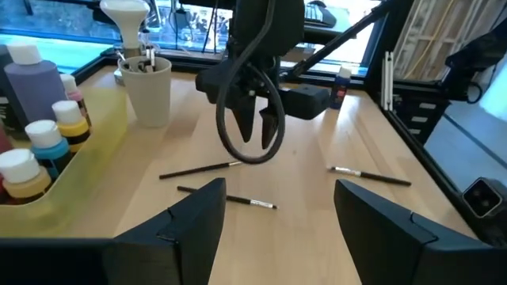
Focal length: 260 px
Q1. Should you shift left or right to be lined up with the yellow bottle at 71,121?
A1. left

Q2. What two moves in the plane perpendicular to the gripper's axis would put the TCP in line with the cup? I need it in mm. Number only. Use signs: + is right and down.
A2. [-186, -4]

Q3. Check whether the white cap at 20,169 sits less than 580mm away from the jaw tips. Reply YES or NO.
A3. YES

Q4. Would a 300mm advance of the TCP along its approach vector fall short of the yellow bottle at 71,121? Reply YES or NO.
A4. NO

Q5. Estimate how much forward motion is left before the fingertips come level with the cup. I need it in mm. Number only.
A5. 325

